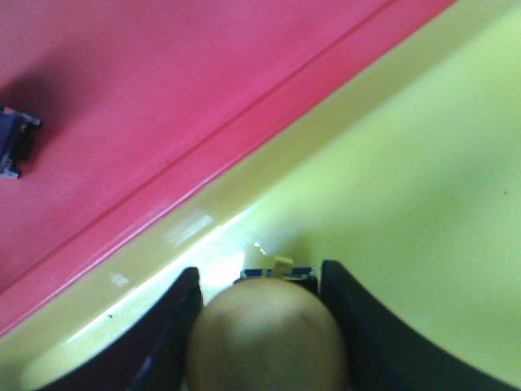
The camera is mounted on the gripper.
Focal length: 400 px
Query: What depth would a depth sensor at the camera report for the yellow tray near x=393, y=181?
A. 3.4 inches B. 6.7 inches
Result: B.
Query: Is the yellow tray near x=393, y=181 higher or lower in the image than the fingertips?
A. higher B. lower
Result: A.
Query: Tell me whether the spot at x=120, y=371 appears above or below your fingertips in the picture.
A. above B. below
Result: B.
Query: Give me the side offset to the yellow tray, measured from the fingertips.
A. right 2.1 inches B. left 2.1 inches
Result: A.
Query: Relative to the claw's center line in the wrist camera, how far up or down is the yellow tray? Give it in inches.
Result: up 0.5 inches
